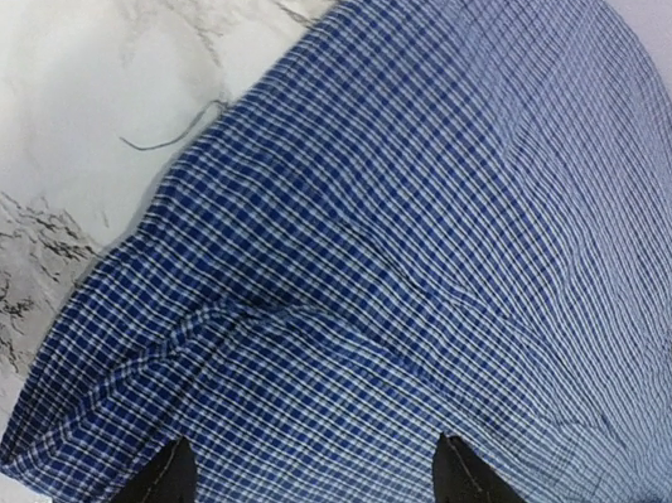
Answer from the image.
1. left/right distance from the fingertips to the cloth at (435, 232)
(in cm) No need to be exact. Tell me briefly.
Around 6cm right.
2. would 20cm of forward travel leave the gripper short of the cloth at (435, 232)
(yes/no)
no
